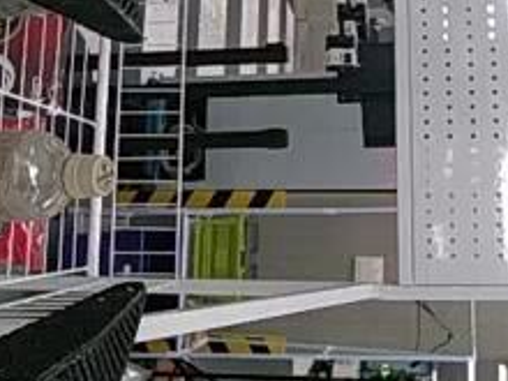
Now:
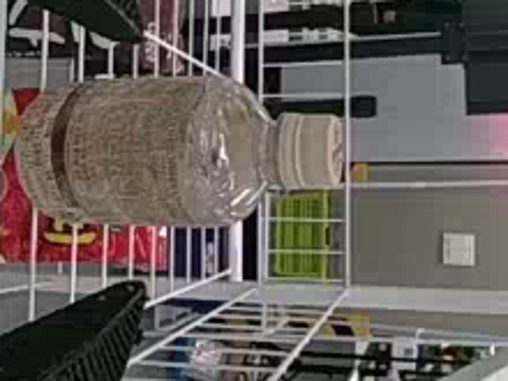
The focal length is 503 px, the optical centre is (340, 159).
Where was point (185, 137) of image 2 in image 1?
[6, 168]
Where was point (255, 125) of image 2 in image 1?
[51, 161]
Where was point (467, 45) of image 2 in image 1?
[359, 86]
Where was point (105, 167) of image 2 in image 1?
out of view
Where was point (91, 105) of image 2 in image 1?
out of view
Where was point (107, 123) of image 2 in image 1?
out of view
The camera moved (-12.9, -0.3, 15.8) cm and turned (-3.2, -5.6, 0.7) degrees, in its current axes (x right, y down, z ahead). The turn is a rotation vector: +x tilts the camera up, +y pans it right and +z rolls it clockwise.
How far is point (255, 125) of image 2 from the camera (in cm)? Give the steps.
In image 1: (51, 161)
Lens distortion: small
Without the rotation = (51, 161) rotated by (3.2, 5.6, -0.7) degrees = (113, 137)
Shift in x = 113 − 255 = -142 px
Pixels from centre = 113 − 340 = -227 px
Depth = (focal length × move right − pixels from centre × move ahead) ÷ shift = (503 × (-12.9) − (-227) × 15.8) ÷ (-142) = (-6488.7 − (-3586.6)) ÷ (-142) = -2902.1 ÷ (-142) = 20.4 cm
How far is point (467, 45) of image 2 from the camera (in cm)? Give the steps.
In image 1: (359, 86)
Lens distortion: small
Without the rotation = (359, 86) rotated by (3.2, 5.6, -0.7) degrees = (408, 56)
Shift in x = 408 − 467 = -59 px
Pixels from centre = 408 − 340 = 68 px
Depth = (focal length × move right − pixels from centre × move ahead) ÷ shift = (503 × (-12.9) − 68 × 15.8) ÷ (-59) = (-6488.7 − 1074.4) ÷ (-59) = -7563.1 ÷ (-59) = 128.2 cm
